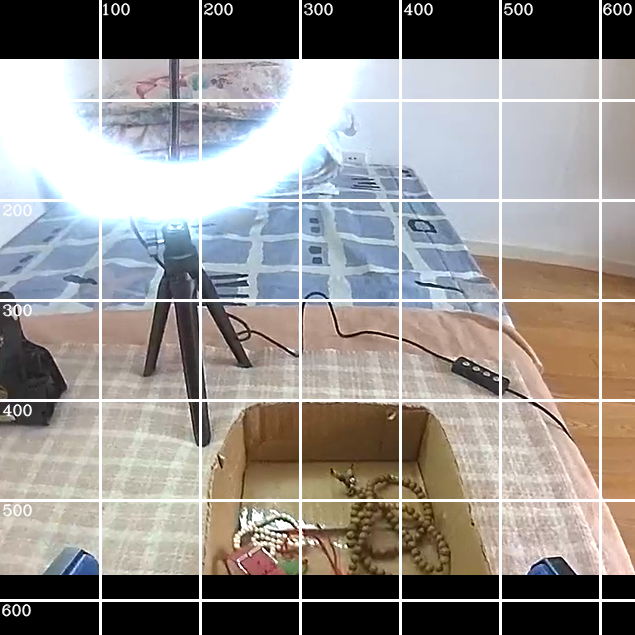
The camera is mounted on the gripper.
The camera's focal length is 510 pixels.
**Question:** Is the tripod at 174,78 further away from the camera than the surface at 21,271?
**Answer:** no

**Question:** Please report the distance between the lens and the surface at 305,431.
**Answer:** around 42.9 cm

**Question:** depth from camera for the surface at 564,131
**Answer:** around 159.2 cm

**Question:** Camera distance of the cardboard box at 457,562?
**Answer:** around 32.1 cm

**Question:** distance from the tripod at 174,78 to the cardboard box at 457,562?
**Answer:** around 41.6 cm

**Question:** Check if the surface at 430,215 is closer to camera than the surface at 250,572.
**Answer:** no

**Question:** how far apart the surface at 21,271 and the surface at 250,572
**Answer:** around 82.4 cm

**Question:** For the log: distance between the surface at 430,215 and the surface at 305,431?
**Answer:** around 87.9 cm

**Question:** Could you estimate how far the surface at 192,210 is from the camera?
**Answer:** around 41.5 cm

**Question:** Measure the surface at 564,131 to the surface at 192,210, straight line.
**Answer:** around 163.9 cm

